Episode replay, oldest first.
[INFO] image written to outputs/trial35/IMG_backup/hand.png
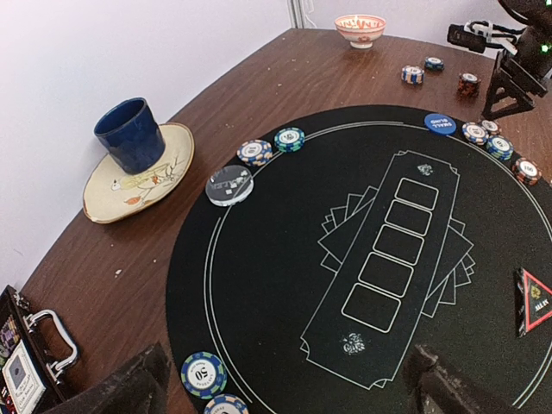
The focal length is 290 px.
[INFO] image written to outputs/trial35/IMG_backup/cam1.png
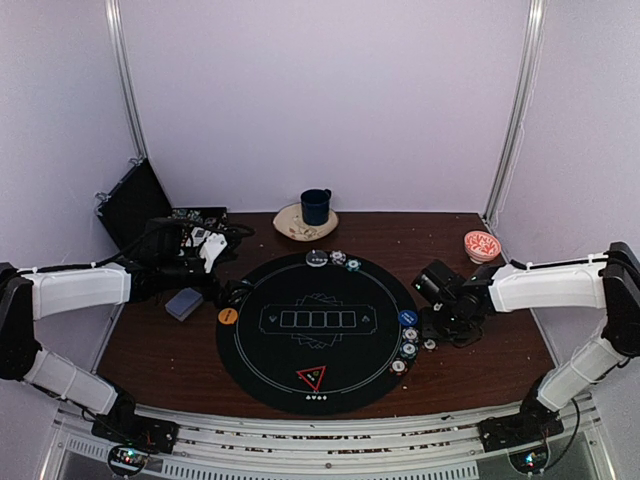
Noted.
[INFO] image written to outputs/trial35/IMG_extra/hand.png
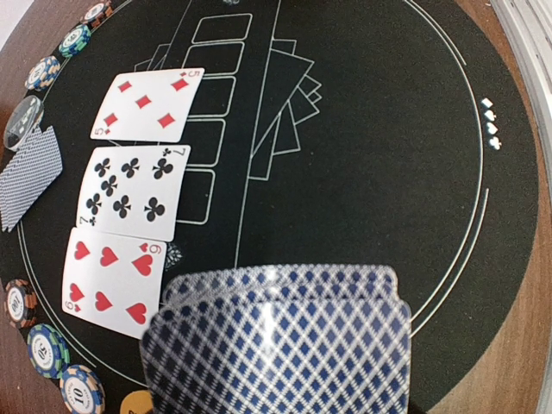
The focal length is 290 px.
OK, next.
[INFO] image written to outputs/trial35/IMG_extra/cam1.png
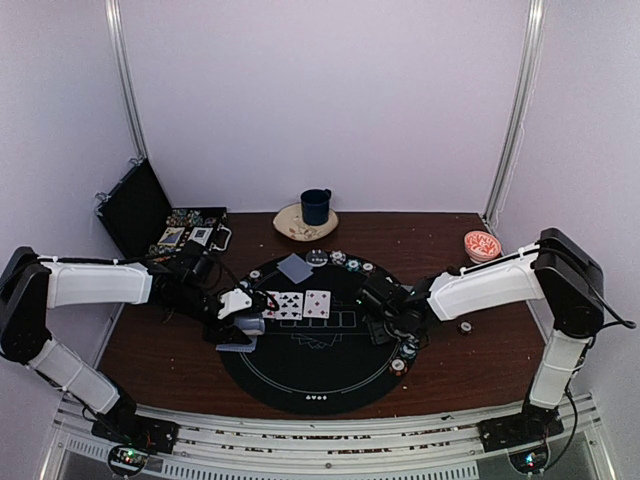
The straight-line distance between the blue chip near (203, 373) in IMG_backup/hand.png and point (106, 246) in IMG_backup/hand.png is 231 mm.
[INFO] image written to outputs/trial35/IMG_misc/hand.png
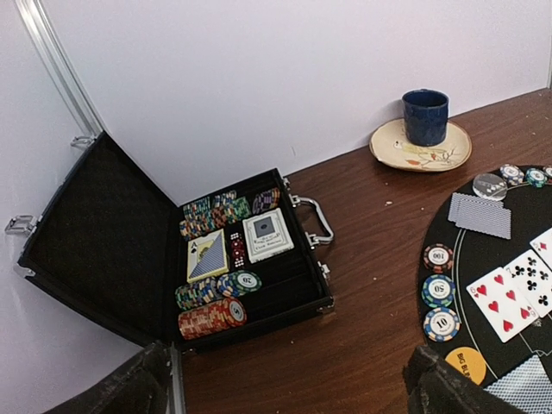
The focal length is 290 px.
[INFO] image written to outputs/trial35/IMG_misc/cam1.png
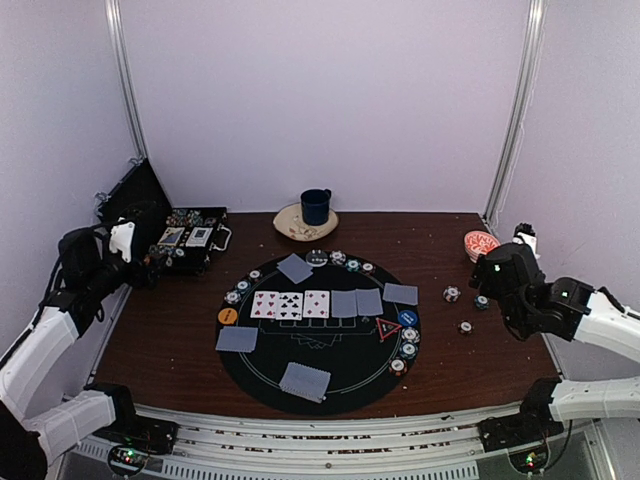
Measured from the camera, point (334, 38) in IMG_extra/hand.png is 183 mm away.
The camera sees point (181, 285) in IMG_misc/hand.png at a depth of 391 mm.
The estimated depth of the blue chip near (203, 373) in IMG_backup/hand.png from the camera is 217 mm.
